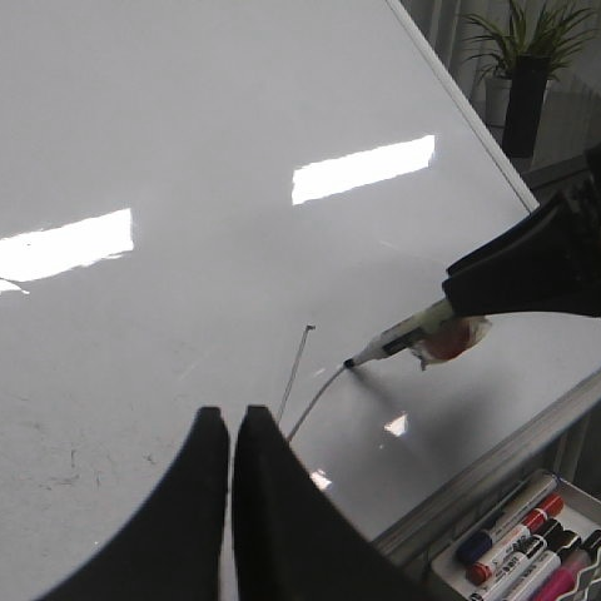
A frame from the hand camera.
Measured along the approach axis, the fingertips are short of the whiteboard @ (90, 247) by 226 mm.
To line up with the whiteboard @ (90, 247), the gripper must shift left.
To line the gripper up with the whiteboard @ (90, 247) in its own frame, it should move 74 mm left and 32 mm down.
